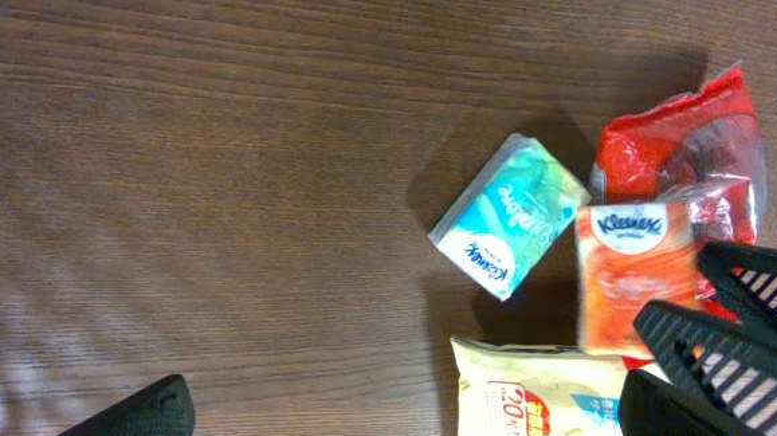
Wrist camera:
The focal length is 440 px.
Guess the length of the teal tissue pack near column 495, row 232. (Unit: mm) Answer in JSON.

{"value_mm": 75}

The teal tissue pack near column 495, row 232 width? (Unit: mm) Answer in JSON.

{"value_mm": 53}

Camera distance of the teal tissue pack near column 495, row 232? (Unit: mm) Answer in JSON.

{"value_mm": 227}

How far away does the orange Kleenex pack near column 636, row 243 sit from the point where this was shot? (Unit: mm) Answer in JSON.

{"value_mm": 213}

